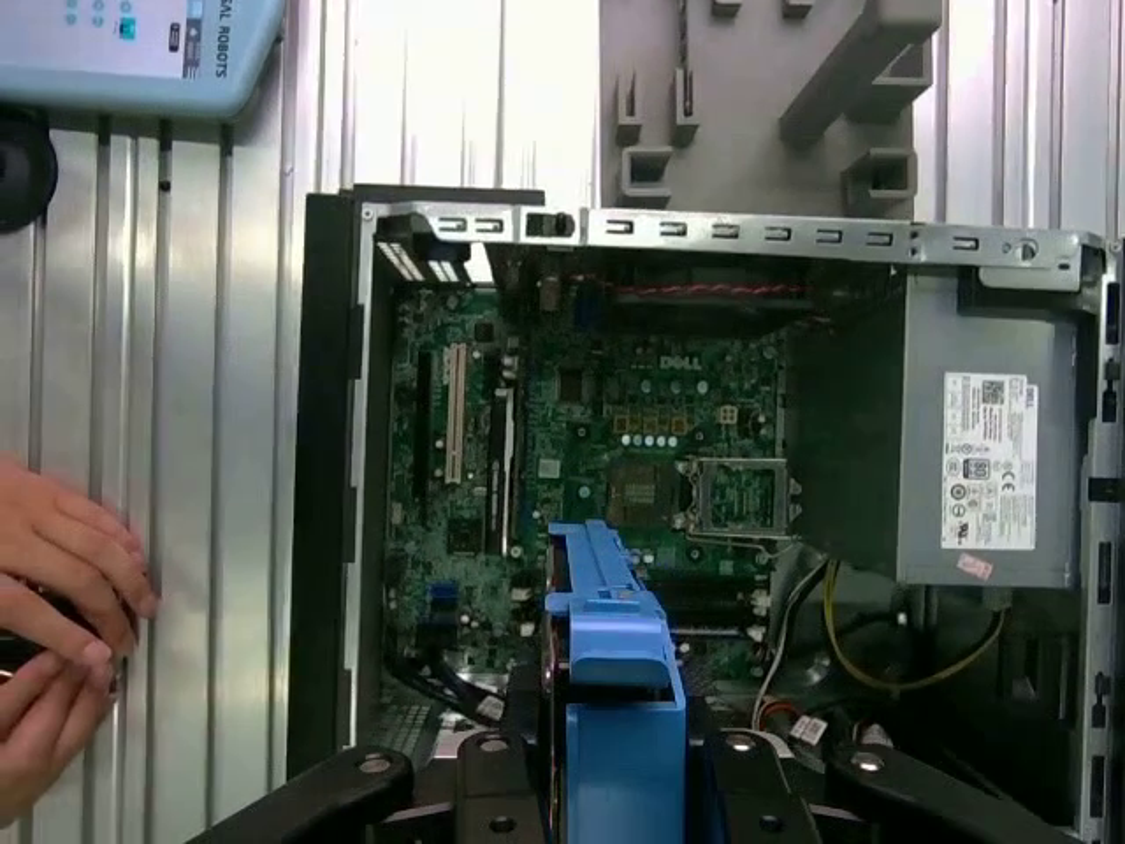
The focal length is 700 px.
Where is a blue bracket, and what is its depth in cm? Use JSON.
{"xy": [626, 739], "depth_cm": 12.2}
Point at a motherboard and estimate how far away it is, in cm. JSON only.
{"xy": [540, 421], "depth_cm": 44.3}
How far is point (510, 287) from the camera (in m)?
0.419
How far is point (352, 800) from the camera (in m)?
0.098
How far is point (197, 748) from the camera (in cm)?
45.6
